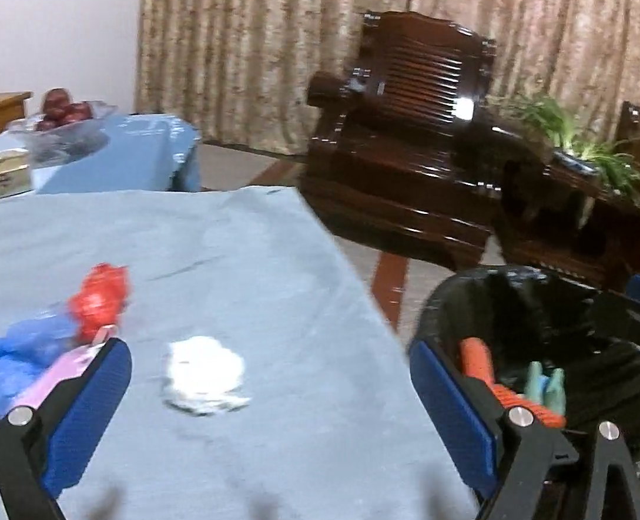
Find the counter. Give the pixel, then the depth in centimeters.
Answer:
(240, 507), 19.4 centimeters

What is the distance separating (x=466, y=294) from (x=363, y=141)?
1.19 meters

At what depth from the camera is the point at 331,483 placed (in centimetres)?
21.9

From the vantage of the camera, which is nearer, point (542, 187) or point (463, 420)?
point (463, 420)

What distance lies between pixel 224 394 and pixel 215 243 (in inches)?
8.77

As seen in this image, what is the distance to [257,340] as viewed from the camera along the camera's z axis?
1.050ft

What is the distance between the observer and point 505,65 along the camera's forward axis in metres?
1.57

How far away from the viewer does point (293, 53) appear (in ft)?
6.21

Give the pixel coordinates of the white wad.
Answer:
(204,382)

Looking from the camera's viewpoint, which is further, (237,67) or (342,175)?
(237,67)

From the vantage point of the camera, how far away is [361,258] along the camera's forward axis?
4.495 ft

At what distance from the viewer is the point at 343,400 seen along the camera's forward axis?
0.912 ft

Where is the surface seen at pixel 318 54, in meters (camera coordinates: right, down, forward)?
(0.021, -1.190, 1.874)

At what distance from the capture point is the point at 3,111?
0.89 metres

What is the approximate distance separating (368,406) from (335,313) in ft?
0.35

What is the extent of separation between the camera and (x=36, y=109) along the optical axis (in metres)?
1.37

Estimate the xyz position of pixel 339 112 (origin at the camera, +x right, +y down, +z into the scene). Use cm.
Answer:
(8.8, -56.6, 131.8)

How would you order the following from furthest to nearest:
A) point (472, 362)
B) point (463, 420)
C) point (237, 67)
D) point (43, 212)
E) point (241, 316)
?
1. point (237, 67)
2. point (43, 212)
3. point (472, 362)
4. point (241, 316)
5. point (463, 420)

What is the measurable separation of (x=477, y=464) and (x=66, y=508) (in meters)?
0.25
